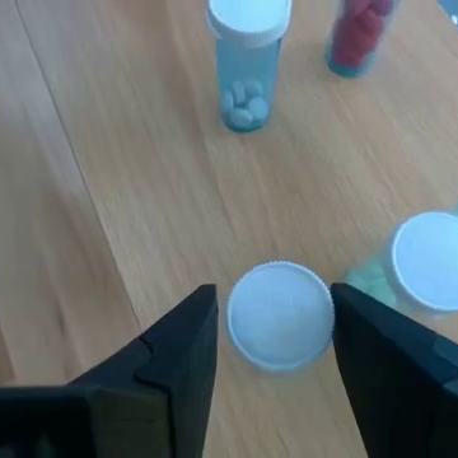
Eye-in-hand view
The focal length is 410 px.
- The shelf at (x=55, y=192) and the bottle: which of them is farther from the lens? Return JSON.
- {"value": "shelf"}
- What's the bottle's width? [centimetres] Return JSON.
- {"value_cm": 2.5}
